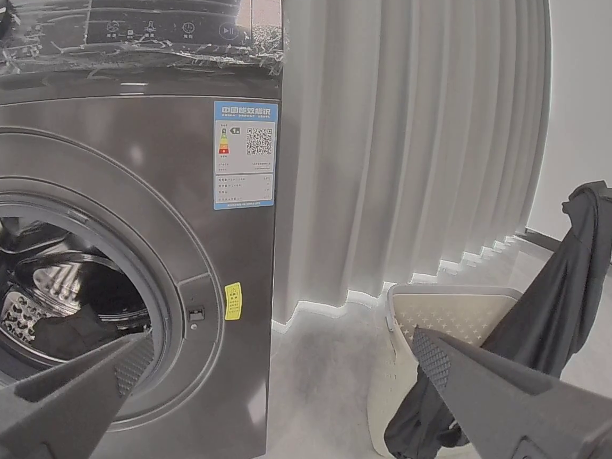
Operator: distance camera the small yellow sticker
A) 321 mm
B) 161 mm
Robot: A) 321 mm
Operator: With the gripper opened to 100 mm, will the blue-and-white label fit between the fingers?
A) Yes
B) No
Robot: A) Yes
Operator: Okay, and how long is the blue-and-white label?
A) 11 mm
B) 109 mm
C) 24 mm
D) 51 mm
Robot: B) 109 mm
